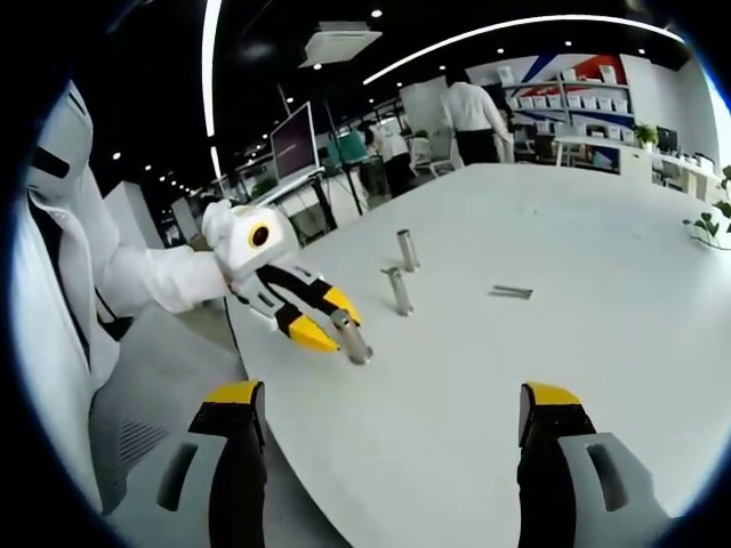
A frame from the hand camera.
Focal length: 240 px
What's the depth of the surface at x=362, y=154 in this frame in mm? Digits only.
1736
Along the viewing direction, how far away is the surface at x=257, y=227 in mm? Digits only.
213
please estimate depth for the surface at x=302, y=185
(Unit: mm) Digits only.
705
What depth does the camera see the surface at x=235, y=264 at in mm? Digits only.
212
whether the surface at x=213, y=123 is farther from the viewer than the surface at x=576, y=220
yes
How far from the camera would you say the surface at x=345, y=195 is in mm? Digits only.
2144
